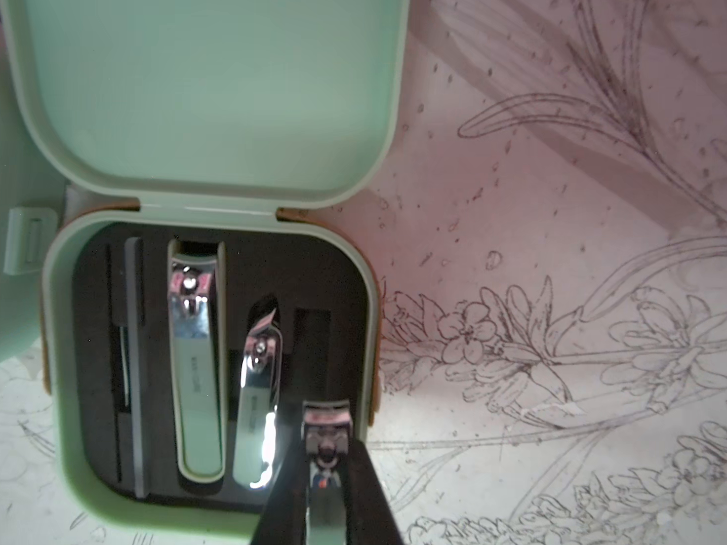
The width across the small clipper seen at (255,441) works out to 1.3 centimeters.
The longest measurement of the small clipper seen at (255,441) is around 6.5 centimeters.
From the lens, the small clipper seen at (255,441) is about 11.7 centimeters away.
